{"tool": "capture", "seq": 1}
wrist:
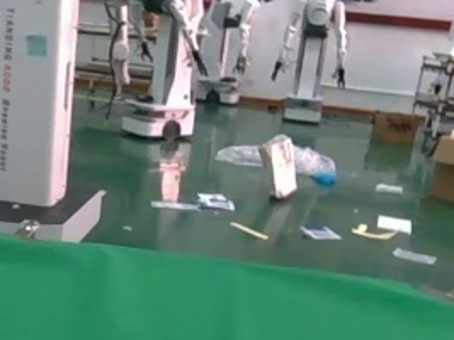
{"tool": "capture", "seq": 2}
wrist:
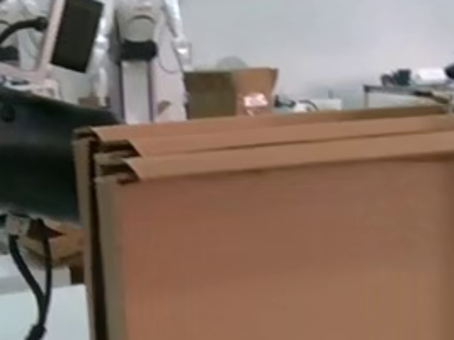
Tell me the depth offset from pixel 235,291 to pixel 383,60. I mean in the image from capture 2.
4.66 m
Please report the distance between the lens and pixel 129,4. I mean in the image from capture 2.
3.80 m
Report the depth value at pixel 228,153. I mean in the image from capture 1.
4.96 m
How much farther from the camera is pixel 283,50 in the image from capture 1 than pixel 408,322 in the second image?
6.05 m
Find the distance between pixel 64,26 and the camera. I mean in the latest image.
0.39 m
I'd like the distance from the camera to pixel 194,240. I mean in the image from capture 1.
3.14 m
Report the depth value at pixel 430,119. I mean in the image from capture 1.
5.84 m
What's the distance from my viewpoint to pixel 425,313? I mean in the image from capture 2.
0.26 m
